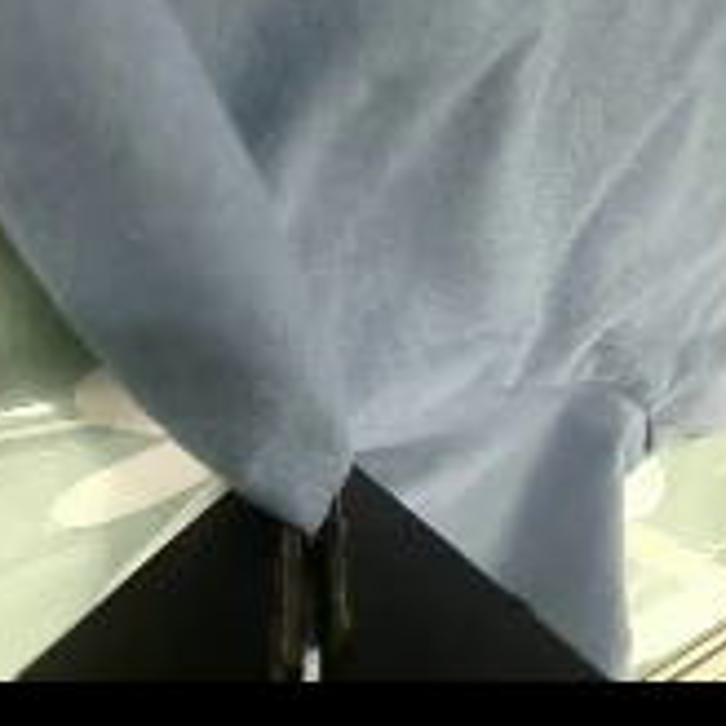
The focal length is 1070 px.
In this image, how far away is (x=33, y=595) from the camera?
6.89 inches

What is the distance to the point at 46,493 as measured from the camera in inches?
6.50

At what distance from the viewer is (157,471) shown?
0.179m

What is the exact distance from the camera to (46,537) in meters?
0.170

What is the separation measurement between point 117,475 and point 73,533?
0.012 m

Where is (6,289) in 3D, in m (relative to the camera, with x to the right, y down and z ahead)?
(-0.047, -0.010, 0.140)

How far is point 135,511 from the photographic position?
0.181m

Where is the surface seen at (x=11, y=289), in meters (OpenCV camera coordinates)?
(-0.047, -0.010, 0.140)

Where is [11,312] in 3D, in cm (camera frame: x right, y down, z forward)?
(-4.7, -0.7, 14.2)

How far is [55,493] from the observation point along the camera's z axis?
6.54 inches

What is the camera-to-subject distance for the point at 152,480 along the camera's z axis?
7.07 inches

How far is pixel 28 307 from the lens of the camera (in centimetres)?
14.3

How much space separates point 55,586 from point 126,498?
19 millimetres

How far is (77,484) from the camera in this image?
0.552 ft
